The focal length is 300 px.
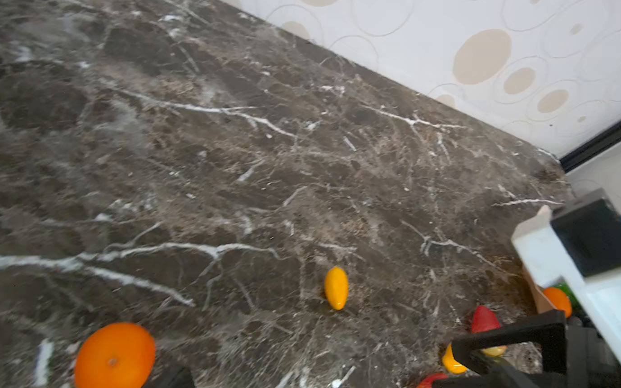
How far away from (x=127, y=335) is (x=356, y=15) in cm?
51.0

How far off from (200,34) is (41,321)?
13.64 inches

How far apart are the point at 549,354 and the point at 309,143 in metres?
0.317

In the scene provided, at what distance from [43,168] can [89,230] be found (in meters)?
0.063

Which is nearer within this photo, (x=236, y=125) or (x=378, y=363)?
(x=378, y=363)

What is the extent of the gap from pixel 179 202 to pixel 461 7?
0.515 meters

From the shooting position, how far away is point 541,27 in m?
0.510

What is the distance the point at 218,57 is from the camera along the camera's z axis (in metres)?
0.415

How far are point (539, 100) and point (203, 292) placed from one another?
0.746m

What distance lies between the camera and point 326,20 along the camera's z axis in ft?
1.687

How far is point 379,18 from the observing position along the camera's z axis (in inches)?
20.10

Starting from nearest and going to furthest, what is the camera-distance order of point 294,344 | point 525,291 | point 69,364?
1. point 69,364
2. point 294,344
3. point 525,291

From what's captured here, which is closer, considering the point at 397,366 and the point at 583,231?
the point at 583,231

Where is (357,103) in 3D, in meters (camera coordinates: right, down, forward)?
(0.078, -0.136, 0.492)

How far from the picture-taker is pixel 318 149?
1.324 feet

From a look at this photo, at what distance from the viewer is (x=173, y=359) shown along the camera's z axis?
0.234 m

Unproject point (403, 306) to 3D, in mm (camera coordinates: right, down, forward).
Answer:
(108, 121, 333)

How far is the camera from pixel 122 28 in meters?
0.378

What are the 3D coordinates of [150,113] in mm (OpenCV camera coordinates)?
(-163, -77, 336)

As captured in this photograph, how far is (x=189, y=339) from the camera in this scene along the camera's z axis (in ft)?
0.801

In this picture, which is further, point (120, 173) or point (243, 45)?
point (243, 45)

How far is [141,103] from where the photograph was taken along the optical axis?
13.28 inches

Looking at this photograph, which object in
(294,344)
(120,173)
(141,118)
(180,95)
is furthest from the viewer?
(180,95)
